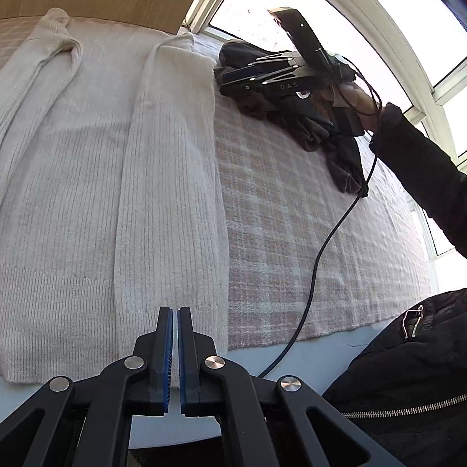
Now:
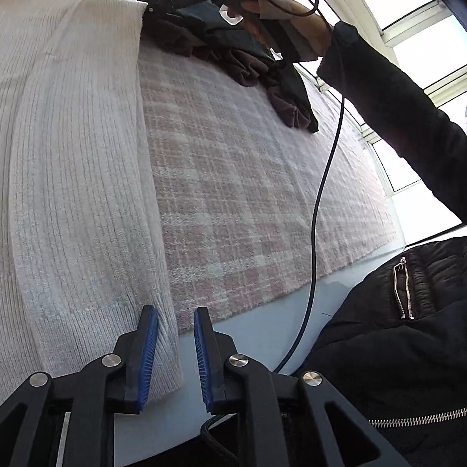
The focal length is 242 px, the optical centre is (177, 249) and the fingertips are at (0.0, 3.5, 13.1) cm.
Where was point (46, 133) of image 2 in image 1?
[149, 174]
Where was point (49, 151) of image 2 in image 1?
[151, 190]
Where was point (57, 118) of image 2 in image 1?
[157, 163]
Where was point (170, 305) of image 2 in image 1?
[225, 326]
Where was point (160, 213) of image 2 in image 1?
[231, 257]
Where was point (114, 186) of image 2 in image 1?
[199, 227]
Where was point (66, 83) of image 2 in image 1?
[163, 131]
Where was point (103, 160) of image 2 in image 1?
[193, 205]
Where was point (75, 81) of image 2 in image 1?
[170, 130]
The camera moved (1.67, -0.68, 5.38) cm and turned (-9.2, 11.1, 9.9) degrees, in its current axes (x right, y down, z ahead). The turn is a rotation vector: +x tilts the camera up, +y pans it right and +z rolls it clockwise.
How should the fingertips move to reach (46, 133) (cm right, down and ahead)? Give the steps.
Match in image 1: (149, 174)
Lens distortion: too large to triangulate
Estimated depth ≈ 12.0 cm
Right of the camera ≈ -8.1 cm
Down from the camera ≈ -7.2 cm
From the fingertips = (right, down, depth) − fingertips = (-8.1, -7.2, 12.0) − (0.0, 3.5, 13.1) = (-8.1, -10.7, -1.1) cm
If I closed now, would that point be between the fingertips? no
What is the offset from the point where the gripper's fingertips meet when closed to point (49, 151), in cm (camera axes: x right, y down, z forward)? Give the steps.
Match in image 1: (151, 190)
Lens distortion: too large to triangulate
Estimated depth ≈ 12.0 cm
Right of the camera ≈ -7.6 cm
Down from the camera ≈ -5.8 cm
From the fingertips = (right, down, depth) − fingertips = (-7.6, -5.8, 12.0) − (0.0, 3.5, 13.1) = (-7.6, -9.3, -1.1) cm
If I closed now, would that point be between the fingertips? no
